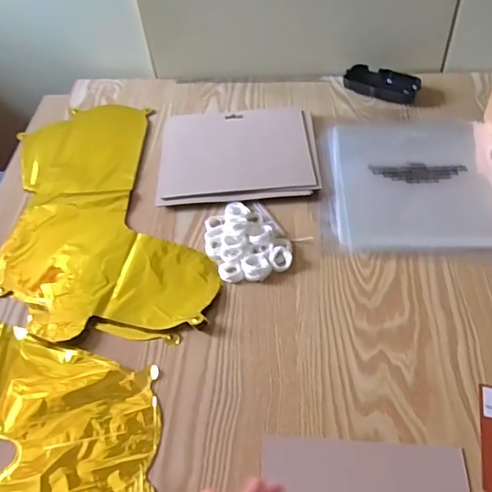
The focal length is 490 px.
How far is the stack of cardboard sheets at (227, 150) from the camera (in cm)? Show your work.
Edge pixels: (159, 161), (316, 150)
True size: about 21.1 cm
Size in the image = sqrt((316 - 159)^2 + (161 - 150)^2) = 157 px
Depth = focal length * true size / size in the image = 490 * 21.1 / 157 = 65.9 cm
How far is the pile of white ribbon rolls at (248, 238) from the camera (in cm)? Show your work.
Edge pixels: (204, 245), (292, 245)
True size: about 9.9 cm
Size in the image = 292 - 204 = 88 px
Depth = focal length * true size / size in the image = 490 * 9.9 / 88 = 55.1 cm
